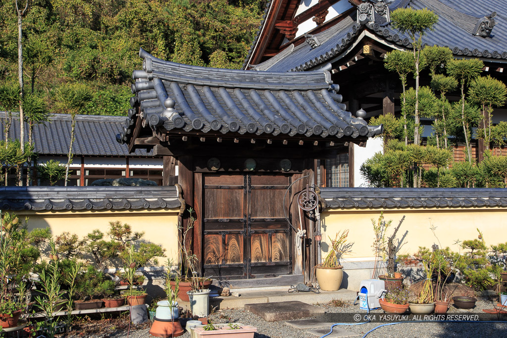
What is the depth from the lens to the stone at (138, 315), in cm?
730.1
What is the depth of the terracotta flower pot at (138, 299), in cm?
739.8
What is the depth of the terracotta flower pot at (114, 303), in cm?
738.3
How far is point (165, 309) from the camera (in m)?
6.785
